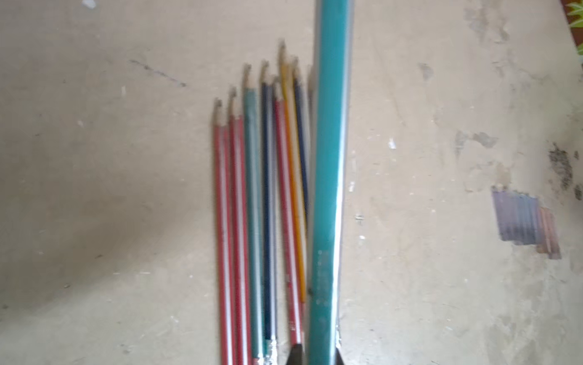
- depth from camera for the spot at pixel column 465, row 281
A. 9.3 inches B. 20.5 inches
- A.
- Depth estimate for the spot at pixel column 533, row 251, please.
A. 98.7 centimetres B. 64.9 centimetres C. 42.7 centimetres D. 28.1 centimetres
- D.
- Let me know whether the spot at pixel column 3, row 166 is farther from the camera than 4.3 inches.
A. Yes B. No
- A.
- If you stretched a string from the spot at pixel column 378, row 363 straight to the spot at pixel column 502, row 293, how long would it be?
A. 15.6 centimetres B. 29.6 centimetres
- A.
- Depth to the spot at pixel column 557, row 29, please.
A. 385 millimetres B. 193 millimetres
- A.
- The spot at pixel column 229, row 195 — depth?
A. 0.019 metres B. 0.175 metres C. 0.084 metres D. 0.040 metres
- B.
